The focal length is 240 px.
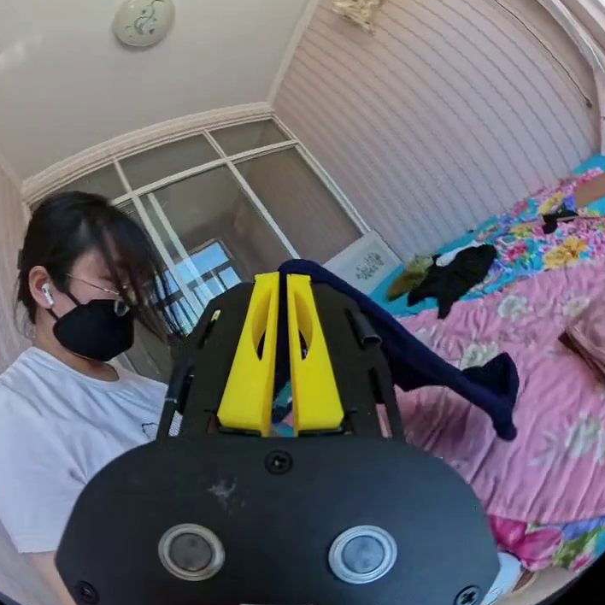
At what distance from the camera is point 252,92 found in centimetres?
187.8

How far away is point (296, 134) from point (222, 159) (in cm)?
96.3

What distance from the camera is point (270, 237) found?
6.816 feet

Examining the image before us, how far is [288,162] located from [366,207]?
0.962 meters

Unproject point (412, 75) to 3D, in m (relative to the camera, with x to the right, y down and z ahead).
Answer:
(0.895, -1.663, 1.188)

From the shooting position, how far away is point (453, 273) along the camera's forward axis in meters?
1.207

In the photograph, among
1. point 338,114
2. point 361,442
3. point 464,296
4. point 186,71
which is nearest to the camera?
point 361,442

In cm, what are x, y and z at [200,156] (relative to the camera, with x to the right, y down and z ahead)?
(-94.2, -134.6, 183.2)

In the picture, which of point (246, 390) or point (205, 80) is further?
point (205, 80)

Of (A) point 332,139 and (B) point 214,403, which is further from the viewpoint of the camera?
(A) point 332,139

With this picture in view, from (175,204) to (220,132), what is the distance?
993 mm

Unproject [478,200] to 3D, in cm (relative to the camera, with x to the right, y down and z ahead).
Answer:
(140.6, -74.8, 149.5)

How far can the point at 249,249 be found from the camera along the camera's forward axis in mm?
1997

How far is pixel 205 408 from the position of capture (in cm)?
6.2

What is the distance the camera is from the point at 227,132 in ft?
6.565

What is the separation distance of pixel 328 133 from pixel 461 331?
220.6 centimetres

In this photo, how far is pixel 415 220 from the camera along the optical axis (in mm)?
2005

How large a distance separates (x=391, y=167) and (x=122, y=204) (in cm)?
232.7

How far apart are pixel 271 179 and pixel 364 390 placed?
246.8cm

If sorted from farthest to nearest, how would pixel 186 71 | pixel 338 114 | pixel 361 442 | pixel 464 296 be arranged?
pixel 338 114 → pixel 186 71 → pixel 464 296 → pixel 361 442

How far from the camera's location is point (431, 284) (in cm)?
129.5

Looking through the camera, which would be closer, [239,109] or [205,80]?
[205,80]

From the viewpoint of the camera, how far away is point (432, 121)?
135.8 centimetres
